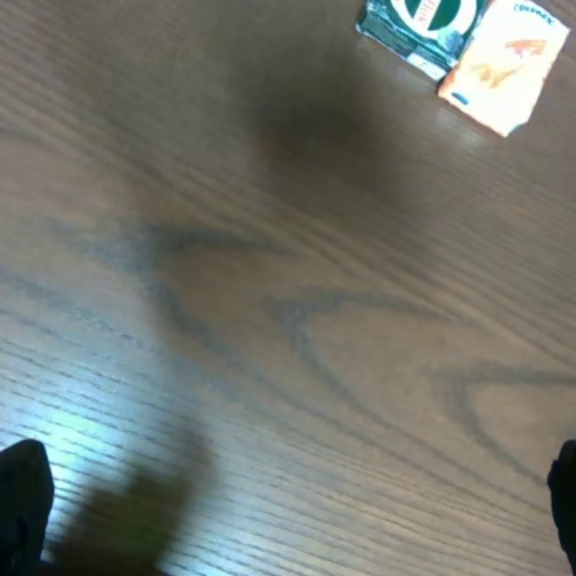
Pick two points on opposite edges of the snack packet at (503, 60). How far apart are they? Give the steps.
Real span ≈ 5.0 cm
Edge pixels: (471, 41), (542, 84)
Span in pixels = √((542 - 471)² + (84 - 41)²) = 83 px
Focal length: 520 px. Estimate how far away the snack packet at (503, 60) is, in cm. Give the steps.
Distance from the camera = focal length · real span / span in pixels = 520 · 5.0 / 83 = 31.3 cm
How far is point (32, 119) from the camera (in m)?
0.260
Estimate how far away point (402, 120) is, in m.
0.312
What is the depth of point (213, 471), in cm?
27.1
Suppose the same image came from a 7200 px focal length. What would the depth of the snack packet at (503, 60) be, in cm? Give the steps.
Distance from the camera = focal length · real span / span in pixels = 7200 · 5.0 / 83 = 433.7 cm
